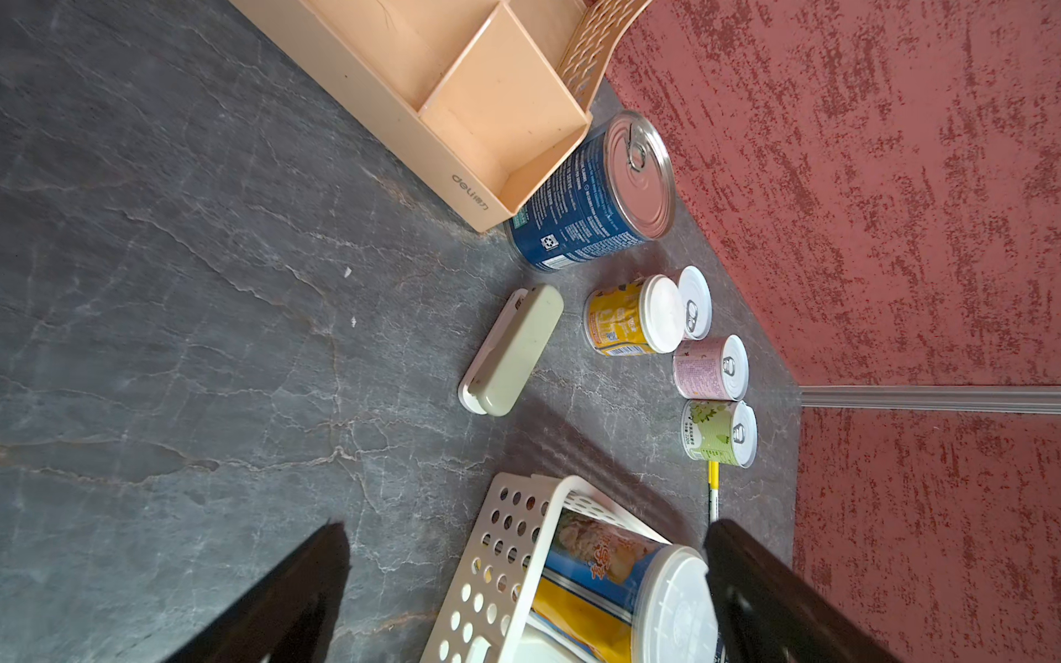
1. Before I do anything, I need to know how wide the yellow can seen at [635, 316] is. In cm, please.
About 6.2 cm across.
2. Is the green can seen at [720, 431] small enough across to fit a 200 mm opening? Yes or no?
Yes.
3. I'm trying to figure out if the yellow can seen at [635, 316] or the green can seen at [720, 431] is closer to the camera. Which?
Closer: the yellow can
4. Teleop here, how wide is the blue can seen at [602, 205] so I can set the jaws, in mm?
My estimate is 77 mm.
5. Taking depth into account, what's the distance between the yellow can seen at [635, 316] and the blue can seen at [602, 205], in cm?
Straight line: 11.3 cm.
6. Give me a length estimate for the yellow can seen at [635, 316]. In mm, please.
around 92 mm
